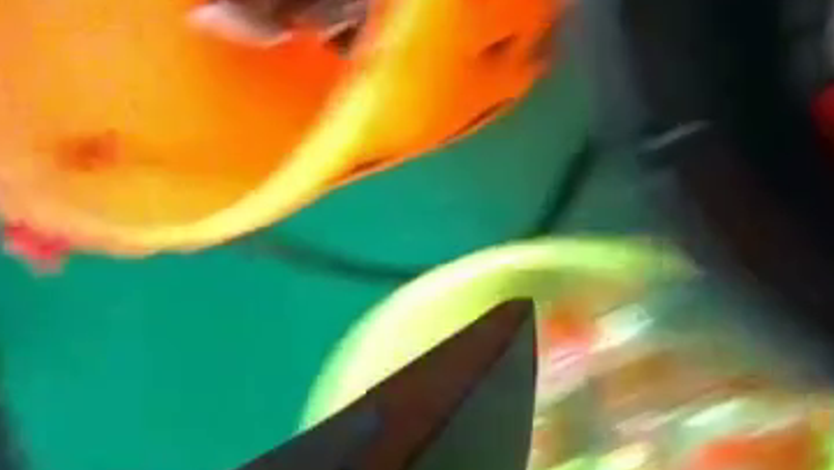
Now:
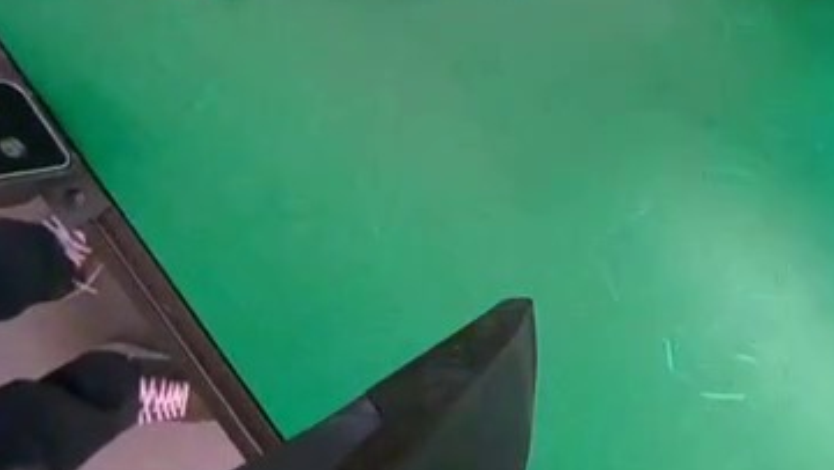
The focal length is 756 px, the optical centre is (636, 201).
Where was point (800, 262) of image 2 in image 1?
out of view
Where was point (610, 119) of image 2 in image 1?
out of view
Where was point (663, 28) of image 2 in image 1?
hidden
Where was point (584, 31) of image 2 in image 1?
hidden
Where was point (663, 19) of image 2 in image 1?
hidden
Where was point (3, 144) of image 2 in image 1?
out of view
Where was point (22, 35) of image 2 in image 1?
out of view
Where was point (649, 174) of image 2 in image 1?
out of view
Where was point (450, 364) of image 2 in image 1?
on the gripper
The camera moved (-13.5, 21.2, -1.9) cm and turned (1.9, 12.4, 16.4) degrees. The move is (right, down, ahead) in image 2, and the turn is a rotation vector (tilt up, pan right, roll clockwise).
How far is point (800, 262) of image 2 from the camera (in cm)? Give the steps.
Same point in image 1: out of view, so can't triangulate
Depth ~ 32.4 cm
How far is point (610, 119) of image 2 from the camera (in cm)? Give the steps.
Same point in image 1: out of view, so can't triangulate
Depth ~ 31.7 cm
